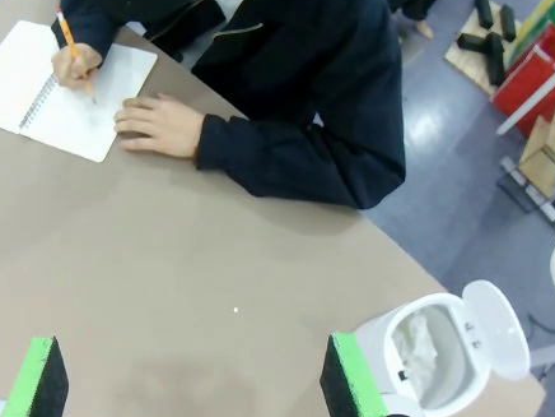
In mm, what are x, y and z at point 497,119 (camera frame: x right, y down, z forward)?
(1059, -436, 2036)

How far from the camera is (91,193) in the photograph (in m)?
0.60

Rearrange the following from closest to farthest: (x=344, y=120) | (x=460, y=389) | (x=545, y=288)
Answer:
(x=460, y=389), (x=344, y=120), (x=545, y=288)

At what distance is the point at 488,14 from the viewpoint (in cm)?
220.0

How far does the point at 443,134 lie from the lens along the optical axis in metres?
1.92

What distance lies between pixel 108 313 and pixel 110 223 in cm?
12.1

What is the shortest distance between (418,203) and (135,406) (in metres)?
1.47

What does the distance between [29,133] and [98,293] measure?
27.0 cm

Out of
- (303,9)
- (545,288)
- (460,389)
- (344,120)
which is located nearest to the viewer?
(460,389)

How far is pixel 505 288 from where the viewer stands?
1704mm

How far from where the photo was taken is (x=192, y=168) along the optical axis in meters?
0.64

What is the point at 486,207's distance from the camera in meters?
1.83

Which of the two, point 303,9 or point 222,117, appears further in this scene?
point 222,117

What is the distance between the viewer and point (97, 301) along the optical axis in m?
0.55

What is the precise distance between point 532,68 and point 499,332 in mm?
1748

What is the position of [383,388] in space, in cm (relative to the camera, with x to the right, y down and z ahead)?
(11.8, 19.2, 46.7)

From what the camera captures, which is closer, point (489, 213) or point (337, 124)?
point (337, 124)

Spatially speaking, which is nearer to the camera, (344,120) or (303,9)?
(303,9)

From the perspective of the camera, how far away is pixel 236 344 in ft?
1.85

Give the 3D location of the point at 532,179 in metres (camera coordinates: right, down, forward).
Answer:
(1.063, -0.134, 1.727)

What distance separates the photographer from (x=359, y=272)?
635 mm

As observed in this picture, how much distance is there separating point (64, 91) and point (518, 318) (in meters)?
1.77

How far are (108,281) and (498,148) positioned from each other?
190.9 centimetres
